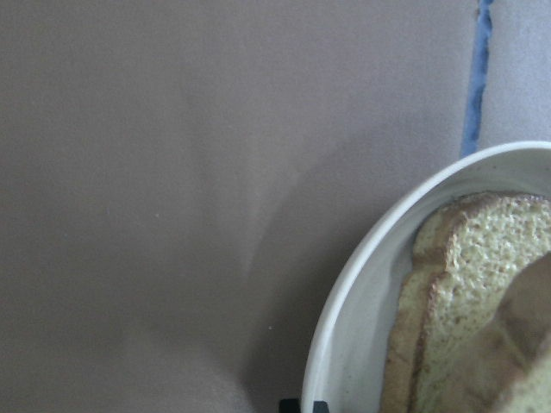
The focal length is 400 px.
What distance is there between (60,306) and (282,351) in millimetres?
88

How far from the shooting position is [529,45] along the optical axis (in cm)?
19.9

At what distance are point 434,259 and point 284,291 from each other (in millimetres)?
61

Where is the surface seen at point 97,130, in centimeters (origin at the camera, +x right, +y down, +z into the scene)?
(-6.2, -2.6, 14.0)

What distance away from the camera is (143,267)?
0.488 ft

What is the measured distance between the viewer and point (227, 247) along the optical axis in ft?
0.519

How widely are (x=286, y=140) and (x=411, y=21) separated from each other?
7.9 cm

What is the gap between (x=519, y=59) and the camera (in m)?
0.197

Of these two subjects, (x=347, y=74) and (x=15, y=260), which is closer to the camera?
(x=15, y=260)

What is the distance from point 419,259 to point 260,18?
11.5cm

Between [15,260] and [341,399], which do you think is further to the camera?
[341,399]

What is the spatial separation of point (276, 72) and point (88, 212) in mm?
88

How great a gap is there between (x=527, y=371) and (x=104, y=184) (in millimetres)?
153

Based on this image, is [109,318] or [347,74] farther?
[347,74]

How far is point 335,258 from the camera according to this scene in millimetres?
174

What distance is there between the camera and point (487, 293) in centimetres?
15.3

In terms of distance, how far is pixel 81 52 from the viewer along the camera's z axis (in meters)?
0.136

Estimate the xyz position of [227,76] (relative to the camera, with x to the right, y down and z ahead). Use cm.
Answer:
(-1.8, -4.9, 15.2)

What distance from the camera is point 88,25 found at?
13.6cm

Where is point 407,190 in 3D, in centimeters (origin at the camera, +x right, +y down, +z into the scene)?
(6.0, -0.7, 18.3)

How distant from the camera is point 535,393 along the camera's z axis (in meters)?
0.123
